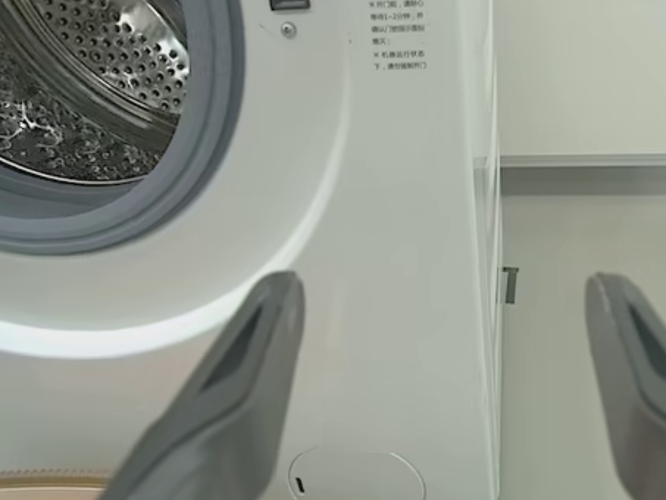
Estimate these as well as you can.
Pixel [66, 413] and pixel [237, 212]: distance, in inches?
9.0 inches
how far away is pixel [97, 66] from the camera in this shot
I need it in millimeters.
806 millimeters
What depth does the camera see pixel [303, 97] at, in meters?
0.408 meters
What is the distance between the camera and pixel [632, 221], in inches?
38.5 inches
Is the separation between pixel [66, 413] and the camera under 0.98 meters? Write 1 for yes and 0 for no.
1
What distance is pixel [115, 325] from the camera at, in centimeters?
53.2 centimeters
